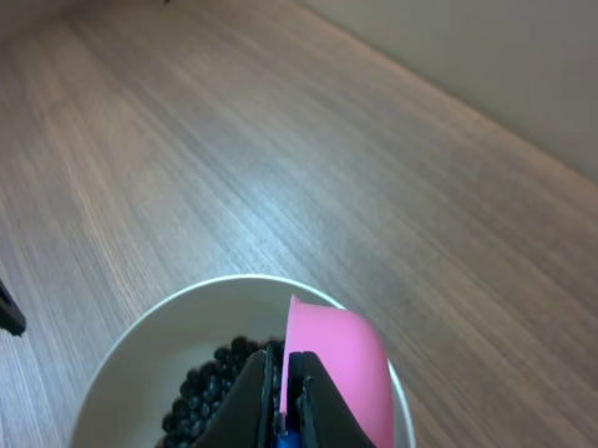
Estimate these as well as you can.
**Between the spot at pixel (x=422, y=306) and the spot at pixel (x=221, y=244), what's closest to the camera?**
The spot at pixel (x=422, y=306)

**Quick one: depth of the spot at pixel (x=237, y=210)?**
~15.1 inches

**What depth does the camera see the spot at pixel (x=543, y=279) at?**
~11.9 inches

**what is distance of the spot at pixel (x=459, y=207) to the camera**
~13.6 inches

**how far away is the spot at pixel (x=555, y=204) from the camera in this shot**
~13.0 inches

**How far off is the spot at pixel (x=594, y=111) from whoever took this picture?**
~12.2 inches

